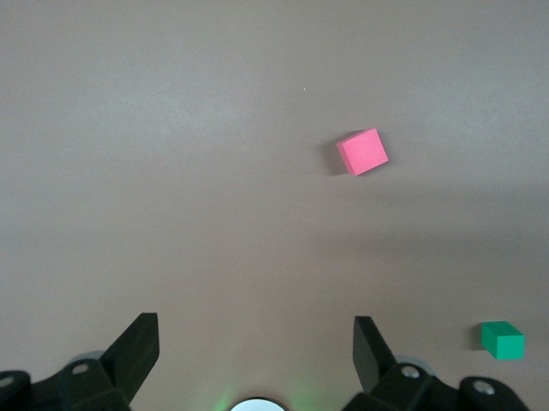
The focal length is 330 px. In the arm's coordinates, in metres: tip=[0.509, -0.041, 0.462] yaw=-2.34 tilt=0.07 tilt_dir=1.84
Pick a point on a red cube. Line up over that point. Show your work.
Red cube: at (363, 151)
Going straight down, the gripper lands at: (280, 205)
Offset right in the image ≈ 0.139 m
Offset up in the image ≈ 0.097 m
Image right, in the arm's axes = (cos(yaw), sin(yaw)) = (cos(-2.34), sin(-2.34)) = (-0.696, -0.718)
Image up, in the arm's axes = (-sin(yaw), cos(yaw)) = (0.718, -0.696)
Move = offset right · image right + offset up · image up = 0.139 · (-0.696, -0.718) + 0.097 · (0.718, -0.696) = (-0.027, -0.167) m
Target = tip + move = (0.509, -0.041) + (-0.027, -0.167) = (0.482, -0.208) m
Distance to move = √((-0.027)² + (-0.167)²) = 0.169 m
Lined up already (within 0.02 m)? 0.169 ≥ 0.02, so no
